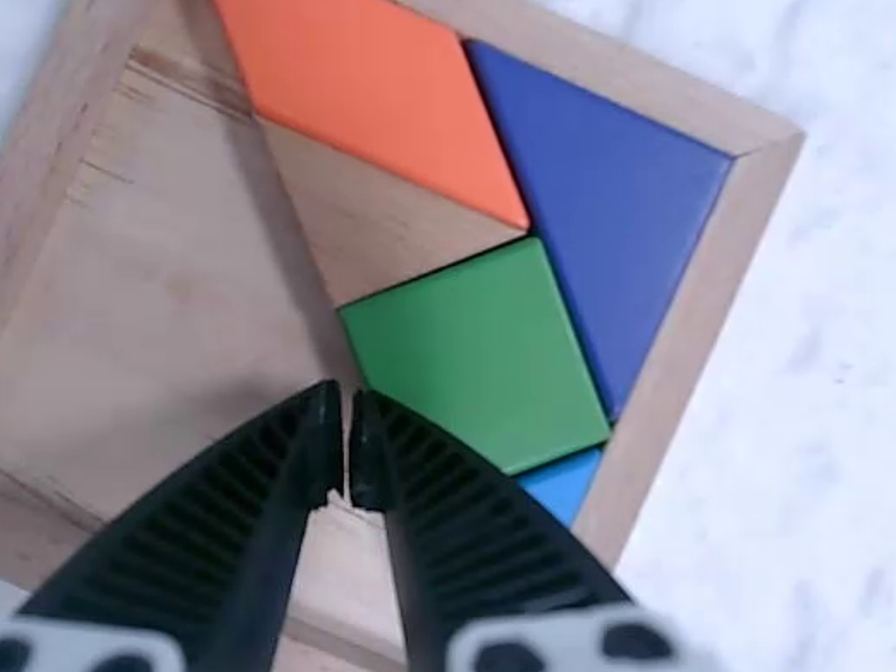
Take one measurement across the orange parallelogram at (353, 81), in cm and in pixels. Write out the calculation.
True span ≈ 2.5 cm
Opposite edges: (326, 144), (389, 1)
Span in pixels = √((389 - 326)² + (144 - 1)²) = 156 px
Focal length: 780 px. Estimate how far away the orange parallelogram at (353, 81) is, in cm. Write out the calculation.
Depth = focal length × true span / span in pixels = 780 × 2.5 / 156 = 12.5 cm
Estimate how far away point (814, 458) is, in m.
0.140
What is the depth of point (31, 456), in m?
0.134
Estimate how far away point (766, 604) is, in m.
0.140
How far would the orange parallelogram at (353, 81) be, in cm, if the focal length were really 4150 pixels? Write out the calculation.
Depth = focal length × true span / span in pixels = 4150 × 2.5 / 156 = 66.5 cm
